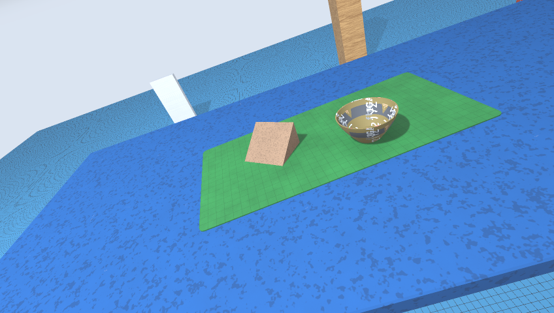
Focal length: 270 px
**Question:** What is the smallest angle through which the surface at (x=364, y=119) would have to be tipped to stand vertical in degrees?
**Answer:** 34

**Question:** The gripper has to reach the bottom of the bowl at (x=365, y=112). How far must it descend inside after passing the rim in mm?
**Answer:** 43

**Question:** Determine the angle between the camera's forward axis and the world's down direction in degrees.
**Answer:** 56

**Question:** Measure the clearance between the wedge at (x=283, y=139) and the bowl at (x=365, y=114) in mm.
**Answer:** 77

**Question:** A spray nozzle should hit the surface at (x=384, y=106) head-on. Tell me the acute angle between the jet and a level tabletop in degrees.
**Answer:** 26

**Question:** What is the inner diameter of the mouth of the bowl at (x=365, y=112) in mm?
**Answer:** 95

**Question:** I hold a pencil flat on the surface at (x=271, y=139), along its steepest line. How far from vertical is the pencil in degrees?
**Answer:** 58

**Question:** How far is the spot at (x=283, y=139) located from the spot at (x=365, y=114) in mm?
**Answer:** 154

